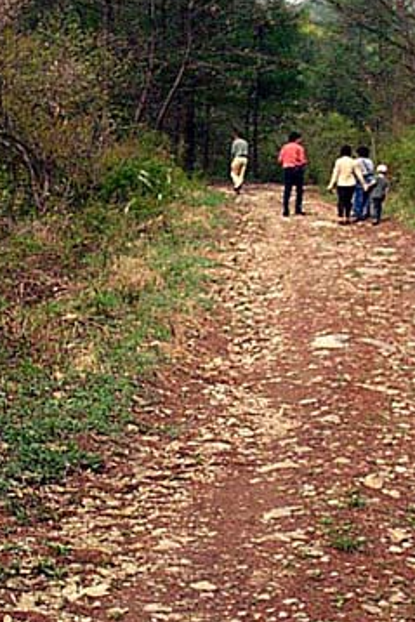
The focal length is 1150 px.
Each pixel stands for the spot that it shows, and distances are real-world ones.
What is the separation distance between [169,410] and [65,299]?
317 centimetres

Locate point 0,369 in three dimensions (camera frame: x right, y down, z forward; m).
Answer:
(-1.58, 0.45, 8.75)

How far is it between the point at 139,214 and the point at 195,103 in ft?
61.4

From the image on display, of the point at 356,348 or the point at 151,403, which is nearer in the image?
the point at 151,403

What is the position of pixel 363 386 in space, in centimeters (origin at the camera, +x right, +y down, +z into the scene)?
(123, 59, 902)

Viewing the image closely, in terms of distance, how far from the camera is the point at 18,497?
6.57 meters

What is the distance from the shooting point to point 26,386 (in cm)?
839

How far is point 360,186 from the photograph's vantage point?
61.9 ft

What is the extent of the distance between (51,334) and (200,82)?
81.6 ft

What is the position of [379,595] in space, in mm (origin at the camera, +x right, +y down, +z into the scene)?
(824, 1361, 5510)

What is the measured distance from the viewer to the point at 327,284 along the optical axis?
43.3 feet

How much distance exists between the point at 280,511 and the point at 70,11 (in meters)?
19.9

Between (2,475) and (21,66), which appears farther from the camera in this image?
(21,66)

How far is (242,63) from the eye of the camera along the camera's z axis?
118ft

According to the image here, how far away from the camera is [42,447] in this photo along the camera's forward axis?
23.6ft

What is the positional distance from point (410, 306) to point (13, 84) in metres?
6.83

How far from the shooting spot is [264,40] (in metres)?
40.8

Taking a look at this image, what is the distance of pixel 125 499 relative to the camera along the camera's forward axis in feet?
22.4

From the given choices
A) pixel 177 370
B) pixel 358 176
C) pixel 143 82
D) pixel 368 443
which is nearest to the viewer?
pixel 368 443

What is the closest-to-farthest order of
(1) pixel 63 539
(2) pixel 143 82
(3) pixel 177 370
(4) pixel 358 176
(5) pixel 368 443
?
(1) pixel 63 539
(5) pixel 368 443
(3) pixel 177 370
(4) pixel 358 176
(2) pixel 143 82

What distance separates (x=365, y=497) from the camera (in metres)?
6.77

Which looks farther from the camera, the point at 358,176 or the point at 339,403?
the point at 358,176

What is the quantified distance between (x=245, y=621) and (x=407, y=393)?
391 centimetres
